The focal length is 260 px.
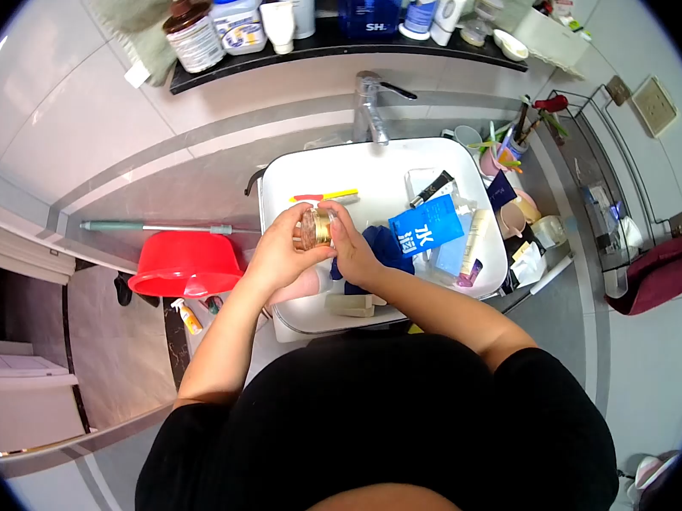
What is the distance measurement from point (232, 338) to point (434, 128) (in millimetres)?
709

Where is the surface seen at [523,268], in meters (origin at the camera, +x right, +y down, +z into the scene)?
(0.457, 0.033, 0.543)

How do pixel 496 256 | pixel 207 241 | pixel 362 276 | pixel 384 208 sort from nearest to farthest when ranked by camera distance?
pixel 362 276 → pixel 496 256 → pixel 384 208 → pixel 207 241

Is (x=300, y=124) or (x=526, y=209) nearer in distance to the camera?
(x=300, y=124)

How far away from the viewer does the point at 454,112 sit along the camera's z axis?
0.597 meters

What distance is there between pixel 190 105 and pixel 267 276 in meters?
0.403

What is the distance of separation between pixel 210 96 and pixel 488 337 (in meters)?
0.612

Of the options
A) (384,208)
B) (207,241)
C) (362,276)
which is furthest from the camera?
(207,241)

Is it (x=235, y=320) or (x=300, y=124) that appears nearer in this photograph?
(x=235, y=320)

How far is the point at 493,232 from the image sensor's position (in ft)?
1.679

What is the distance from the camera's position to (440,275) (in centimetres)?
53.7

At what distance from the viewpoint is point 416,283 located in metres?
0.353

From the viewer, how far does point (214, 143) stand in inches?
21.24

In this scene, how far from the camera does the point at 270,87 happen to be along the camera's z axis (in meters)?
0.418

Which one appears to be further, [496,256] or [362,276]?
[496,256]

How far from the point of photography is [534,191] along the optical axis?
64.5 centimetres

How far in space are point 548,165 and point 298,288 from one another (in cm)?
73.3

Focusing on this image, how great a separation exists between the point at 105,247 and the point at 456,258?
4.151 feet

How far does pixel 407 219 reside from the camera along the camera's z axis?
57.0 centimetres

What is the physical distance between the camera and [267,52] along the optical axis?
10.73 inches

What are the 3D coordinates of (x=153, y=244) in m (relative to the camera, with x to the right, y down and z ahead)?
(-0.759, -0.046, 0.873)

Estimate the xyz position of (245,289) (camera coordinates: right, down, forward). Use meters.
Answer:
(-0.121, 0.043, 0.316)

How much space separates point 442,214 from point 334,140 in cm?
32.0
